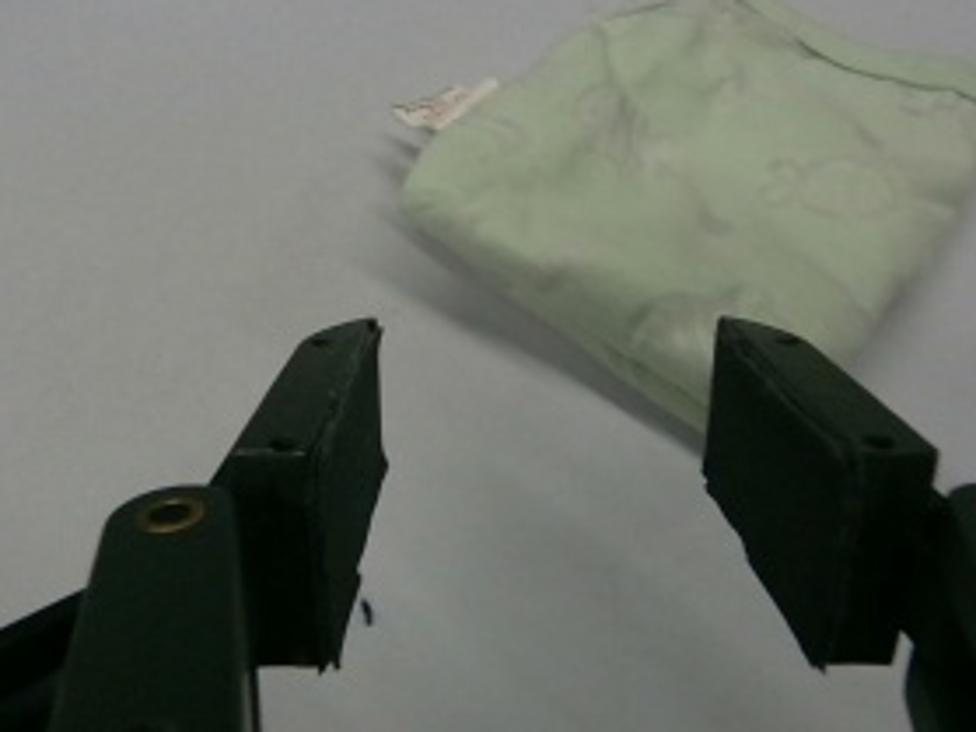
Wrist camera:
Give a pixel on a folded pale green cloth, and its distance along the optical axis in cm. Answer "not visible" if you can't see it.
x=722, y=169, 18 cm

